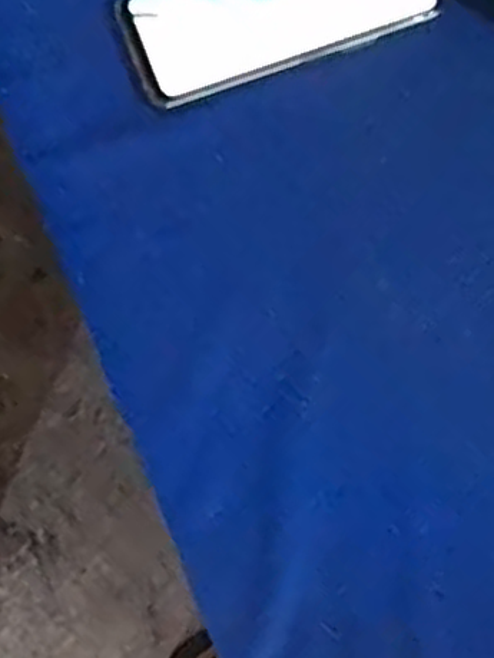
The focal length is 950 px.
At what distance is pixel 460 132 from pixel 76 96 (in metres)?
0.20

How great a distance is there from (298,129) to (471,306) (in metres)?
0.12

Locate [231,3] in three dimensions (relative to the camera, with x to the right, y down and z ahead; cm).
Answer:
(-0.8, -17.3, 50.5)

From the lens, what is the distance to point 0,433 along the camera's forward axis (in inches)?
47.05

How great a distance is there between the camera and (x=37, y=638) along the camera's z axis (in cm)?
109.1

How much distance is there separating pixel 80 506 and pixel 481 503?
0.80 meters

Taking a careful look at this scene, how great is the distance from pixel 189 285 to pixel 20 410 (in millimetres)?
797

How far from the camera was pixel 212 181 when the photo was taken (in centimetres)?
47.3

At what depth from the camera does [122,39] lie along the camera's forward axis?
0.51m

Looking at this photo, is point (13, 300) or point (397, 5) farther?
point (13, 300)

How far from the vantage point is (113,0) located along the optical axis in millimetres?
516

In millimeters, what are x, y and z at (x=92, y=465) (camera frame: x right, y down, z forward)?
(-187, 165, 1158)

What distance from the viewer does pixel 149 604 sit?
1096mm

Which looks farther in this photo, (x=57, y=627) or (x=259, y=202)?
(x=57, y=627)

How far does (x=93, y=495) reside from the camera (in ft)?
3.75

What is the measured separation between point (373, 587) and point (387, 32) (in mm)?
282

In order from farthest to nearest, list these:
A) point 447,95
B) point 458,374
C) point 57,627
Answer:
point 57,627
point 447,95
point 458,374

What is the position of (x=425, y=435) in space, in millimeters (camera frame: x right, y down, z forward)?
(81, 48, 425)

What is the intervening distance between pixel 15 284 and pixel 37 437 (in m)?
0.21

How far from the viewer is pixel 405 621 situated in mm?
398

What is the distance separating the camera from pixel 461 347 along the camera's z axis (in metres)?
0.44

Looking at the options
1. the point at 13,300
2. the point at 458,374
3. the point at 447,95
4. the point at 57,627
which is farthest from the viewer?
the point at 13,300

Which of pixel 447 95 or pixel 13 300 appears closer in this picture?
pixel 447 95
